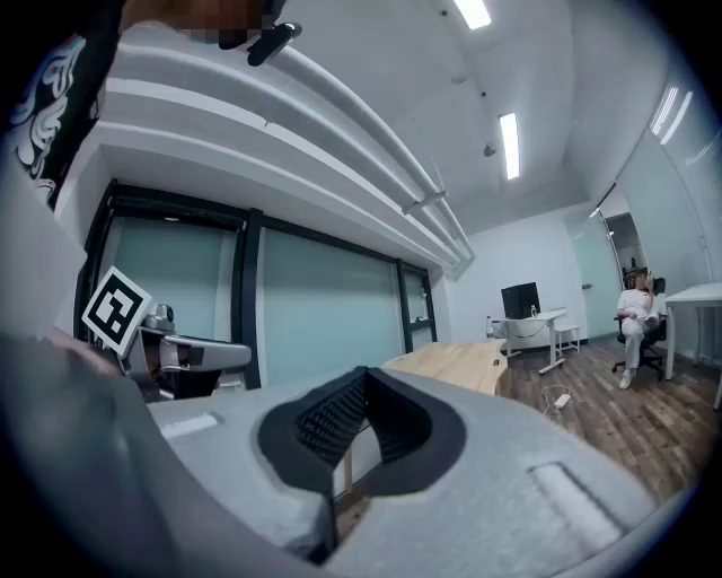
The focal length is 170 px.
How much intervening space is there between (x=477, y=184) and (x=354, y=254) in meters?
3.124

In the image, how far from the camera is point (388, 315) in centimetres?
196.3

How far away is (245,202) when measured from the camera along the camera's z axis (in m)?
0.840

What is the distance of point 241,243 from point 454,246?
9.214 ft

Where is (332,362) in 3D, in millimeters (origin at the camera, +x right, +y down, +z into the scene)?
(-261, 621, 1281)

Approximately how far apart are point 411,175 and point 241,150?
1073 mm

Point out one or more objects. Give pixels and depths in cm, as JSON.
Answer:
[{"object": "table", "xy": [454, 365], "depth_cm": 93.3}]

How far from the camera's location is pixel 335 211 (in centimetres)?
110.2

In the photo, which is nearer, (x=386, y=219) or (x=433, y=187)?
(x=433, y=187)

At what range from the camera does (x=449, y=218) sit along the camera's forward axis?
1.698 m

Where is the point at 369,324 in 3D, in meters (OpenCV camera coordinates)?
(0.046, 0.395, 1.689)

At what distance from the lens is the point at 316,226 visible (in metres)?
1.245

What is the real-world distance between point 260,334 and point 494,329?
3.543m

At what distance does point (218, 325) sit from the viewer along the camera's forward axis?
76.3 cm

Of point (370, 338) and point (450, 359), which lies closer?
point (450, 359)

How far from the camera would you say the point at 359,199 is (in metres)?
1.271

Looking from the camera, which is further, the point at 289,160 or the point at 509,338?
the point at 509,338

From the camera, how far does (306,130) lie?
64.9cm
